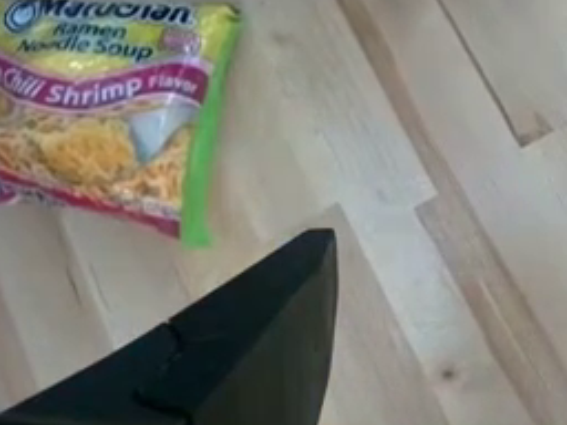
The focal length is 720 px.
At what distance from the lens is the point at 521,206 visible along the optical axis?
1.037ft

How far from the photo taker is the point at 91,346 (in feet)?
1.28

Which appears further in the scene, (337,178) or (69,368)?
(69,368)

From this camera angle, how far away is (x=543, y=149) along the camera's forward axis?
31.3cm

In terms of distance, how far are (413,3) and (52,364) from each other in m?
0.25

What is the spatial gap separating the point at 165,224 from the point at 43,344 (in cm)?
11.1

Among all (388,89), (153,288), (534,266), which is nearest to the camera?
(534,266)

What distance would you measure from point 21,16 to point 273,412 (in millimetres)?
340

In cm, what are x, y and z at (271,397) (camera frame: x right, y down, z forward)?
(-0.1, 2.0, 8.2)

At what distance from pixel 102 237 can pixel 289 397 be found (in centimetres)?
31.7

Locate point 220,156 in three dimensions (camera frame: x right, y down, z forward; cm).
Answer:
(-3.0, -2.9, 37.1)

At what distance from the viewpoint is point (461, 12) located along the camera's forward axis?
1.083 ft

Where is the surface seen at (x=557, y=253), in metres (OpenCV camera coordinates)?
(0.122, 0.019, 0.309)

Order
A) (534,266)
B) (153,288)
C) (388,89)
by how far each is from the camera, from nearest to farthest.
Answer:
1. (534,266)
2. (388,89)
3. (153,288)

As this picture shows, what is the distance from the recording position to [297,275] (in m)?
0.09

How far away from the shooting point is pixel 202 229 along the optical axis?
0.35 meters

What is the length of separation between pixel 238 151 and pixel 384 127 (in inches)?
2.93

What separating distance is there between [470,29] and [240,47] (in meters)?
0.12

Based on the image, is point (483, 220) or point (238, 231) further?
point (238, 231)

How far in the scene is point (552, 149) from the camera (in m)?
0.31

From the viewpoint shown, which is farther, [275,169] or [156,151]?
[275,169]

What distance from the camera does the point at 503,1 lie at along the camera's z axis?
0.32m

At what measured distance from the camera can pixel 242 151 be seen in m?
0.37
